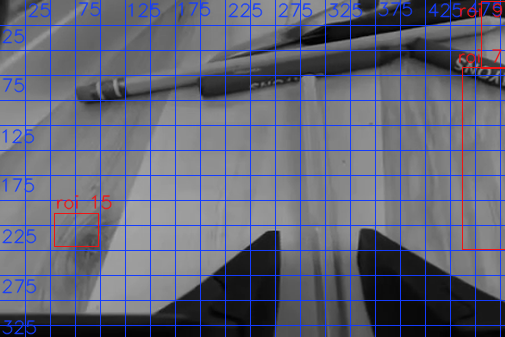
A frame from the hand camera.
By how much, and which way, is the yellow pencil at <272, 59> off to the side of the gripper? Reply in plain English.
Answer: From here, 1.7 cm left.
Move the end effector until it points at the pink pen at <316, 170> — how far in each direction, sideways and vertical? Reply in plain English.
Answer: Shift it 0.1 cm left and 1.7 cm up.
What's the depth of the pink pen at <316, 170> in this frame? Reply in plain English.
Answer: Somewhere near 12.6 cm.
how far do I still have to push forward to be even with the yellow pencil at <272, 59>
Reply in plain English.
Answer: About 6.7 cm, forward only.
